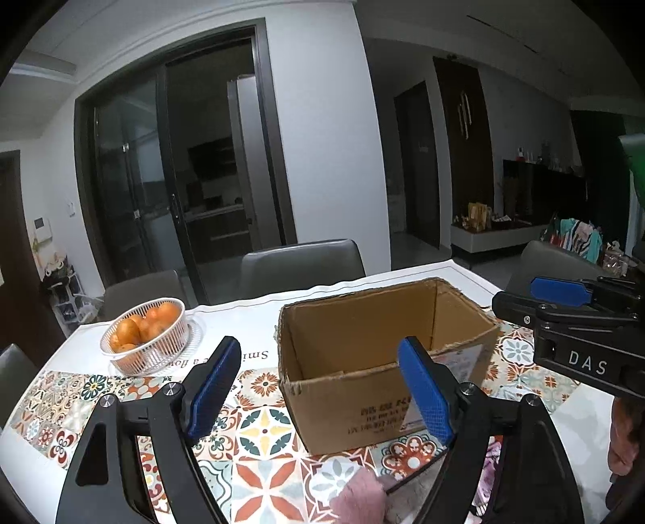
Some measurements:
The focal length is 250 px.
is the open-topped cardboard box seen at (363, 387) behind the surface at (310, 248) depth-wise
no
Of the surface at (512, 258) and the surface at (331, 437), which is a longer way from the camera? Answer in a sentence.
As for the surface at (512, 258) and the surface at (331, 437), the farther away is the surface at (512, 258).
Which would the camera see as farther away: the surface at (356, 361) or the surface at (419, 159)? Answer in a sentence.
For the surface at (356, 361) versus the surface at (419, 159), the deeper object is the surface at (419, 159).
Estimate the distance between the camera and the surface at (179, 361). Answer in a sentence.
Relative to the camera, the surface at (179, 361) sits at a depth of 45.6 centimeters.
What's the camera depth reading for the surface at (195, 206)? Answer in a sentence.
From where the picture was taken, the surface at (195, 206) is about 281.7 centimeters away.
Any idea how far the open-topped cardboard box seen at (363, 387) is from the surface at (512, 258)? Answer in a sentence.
Going straight from the open-topped cardboard box seen at (363, 387) to the surface at (512, 258) covers 303.5 centimeters.
